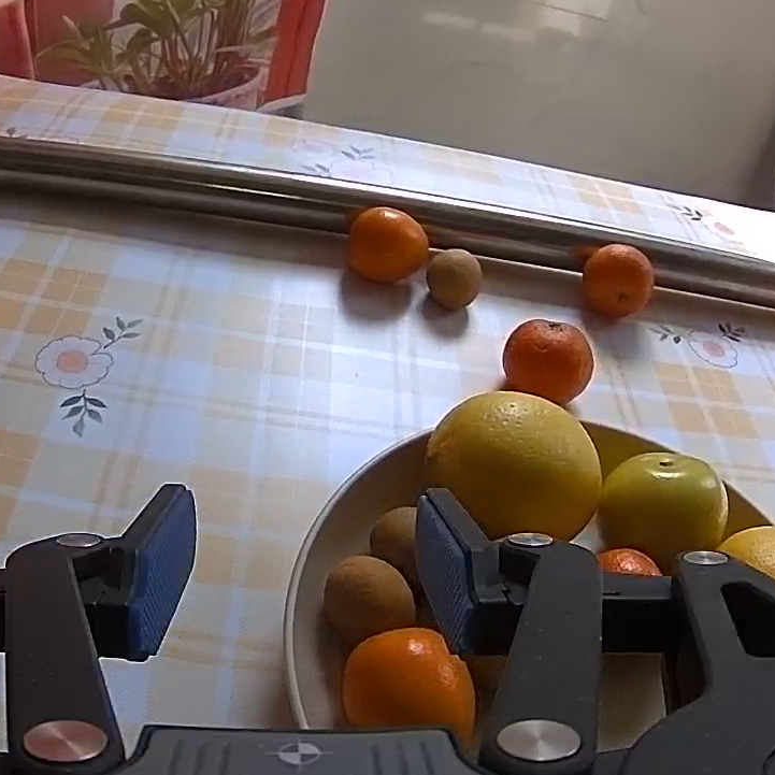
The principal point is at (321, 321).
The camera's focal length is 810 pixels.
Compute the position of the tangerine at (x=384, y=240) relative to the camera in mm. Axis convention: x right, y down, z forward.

[39, -34, 374]

